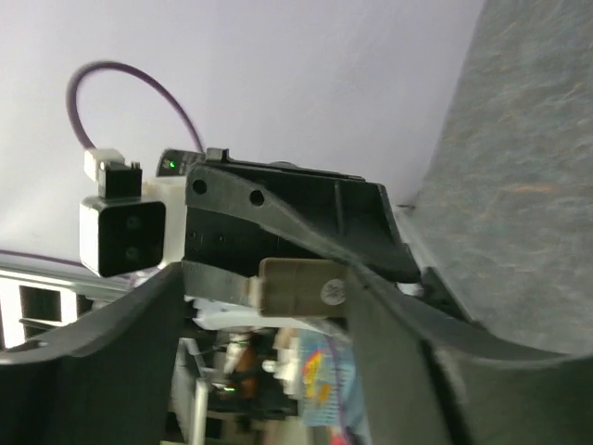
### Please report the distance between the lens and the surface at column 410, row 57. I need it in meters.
Around 0.695m.

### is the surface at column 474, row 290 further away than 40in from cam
No.

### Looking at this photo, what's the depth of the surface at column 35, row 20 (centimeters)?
Around 64.5cm.

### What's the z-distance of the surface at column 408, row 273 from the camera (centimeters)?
Around 14.2cm.

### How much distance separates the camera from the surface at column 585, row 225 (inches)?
Around 13.9in.

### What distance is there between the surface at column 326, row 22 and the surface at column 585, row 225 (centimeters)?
Around 49.8cm.

